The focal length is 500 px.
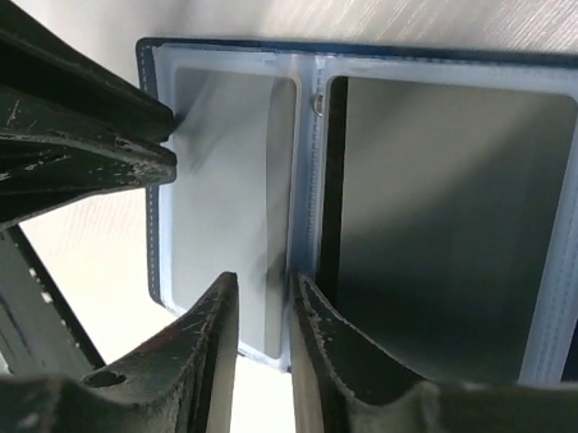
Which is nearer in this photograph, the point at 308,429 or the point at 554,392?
the point at 554,392

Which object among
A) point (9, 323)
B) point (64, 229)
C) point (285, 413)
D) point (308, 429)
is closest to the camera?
point (308, 429)

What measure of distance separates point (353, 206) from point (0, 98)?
9.0cm

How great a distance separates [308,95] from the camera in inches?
5.12

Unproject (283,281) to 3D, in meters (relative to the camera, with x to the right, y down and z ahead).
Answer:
(-0.002, 0.020, 0.153)

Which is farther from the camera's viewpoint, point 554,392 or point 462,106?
point 462,106

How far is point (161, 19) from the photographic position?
16.9cm

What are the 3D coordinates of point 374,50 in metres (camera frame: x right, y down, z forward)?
(0.020, -0.040, 0.121)

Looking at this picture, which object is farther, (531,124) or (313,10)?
(313,10)

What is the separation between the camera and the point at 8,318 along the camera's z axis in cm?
33.8

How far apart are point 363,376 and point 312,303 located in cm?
3.9

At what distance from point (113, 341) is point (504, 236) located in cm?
21.3

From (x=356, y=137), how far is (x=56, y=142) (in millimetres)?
76

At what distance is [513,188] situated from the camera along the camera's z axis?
103 millimetres

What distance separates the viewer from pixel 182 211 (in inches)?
7.07

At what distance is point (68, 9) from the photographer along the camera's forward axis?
8.01 inches

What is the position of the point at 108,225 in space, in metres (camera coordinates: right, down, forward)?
(-0.084, 0.004, 0.229)

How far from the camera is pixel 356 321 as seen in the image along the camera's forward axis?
13.8cm

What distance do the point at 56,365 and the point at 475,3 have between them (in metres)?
0.310

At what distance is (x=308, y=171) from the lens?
0.136m

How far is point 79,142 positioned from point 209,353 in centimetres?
7.3

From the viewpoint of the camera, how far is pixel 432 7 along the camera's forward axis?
112 millimetres

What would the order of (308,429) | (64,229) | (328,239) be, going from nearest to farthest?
(308,429), (328,239), (64,229)
